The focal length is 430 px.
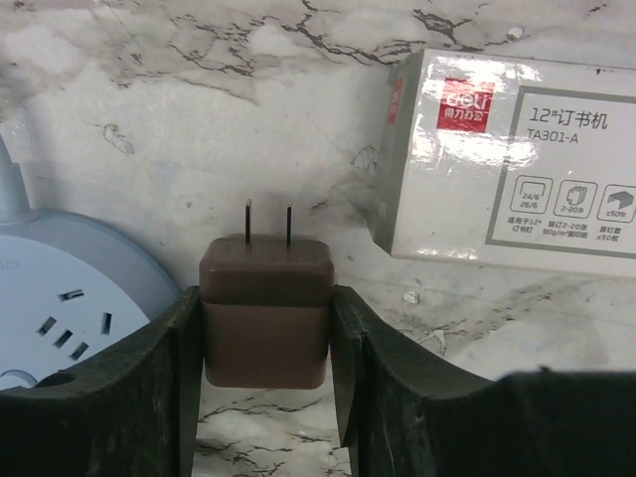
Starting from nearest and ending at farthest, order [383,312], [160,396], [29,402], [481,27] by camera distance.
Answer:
[29,402] < [160,396] < [481,27] < [383,312]

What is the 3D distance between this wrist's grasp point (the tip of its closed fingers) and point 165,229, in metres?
0.045

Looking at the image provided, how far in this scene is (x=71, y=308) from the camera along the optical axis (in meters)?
0.127

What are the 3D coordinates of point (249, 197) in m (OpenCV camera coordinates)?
(-0.024, -0.014, 0.150)

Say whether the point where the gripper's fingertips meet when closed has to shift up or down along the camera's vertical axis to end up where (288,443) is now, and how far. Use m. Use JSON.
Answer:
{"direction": "down", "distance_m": 0.067}

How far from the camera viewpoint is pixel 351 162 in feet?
0.486

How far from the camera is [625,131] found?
4.49 inches

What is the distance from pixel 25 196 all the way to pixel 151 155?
0.139 feet

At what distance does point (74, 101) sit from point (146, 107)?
0.025 meters

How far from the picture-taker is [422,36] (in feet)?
0.454

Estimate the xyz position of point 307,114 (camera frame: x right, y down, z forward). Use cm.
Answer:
(-0.4, -4.1, 14.3)

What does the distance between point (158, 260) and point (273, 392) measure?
0.069 metres

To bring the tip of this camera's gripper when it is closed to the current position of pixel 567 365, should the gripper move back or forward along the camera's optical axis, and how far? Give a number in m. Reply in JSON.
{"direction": "forward", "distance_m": 0.025}

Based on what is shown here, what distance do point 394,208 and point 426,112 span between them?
0.026 m

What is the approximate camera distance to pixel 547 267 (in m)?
0.124

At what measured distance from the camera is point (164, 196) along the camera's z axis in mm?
148

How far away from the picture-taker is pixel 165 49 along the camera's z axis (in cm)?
13.6

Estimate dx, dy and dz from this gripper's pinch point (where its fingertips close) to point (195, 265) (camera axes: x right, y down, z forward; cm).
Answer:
(-2.9, -0.9, 0.7)

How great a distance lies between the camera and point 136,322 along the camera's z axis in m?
0.129

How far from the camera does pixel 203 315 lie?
0.127 metres

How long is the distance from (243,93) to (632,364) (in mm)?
179

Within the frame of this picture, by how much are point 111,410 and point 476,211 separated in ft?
0.323

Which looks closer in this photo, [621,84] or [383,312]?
[621,84]

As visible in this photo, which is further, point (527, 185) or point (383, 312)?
point (383, 312)

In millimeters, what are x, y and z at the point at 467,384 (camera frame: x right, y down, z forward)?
(24, 23, 69)

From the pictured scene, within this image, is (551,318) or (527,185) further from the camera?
(551,318)

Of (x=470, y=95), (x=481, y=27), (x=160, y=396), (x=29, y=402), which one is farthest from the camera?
(x=481, y=27)
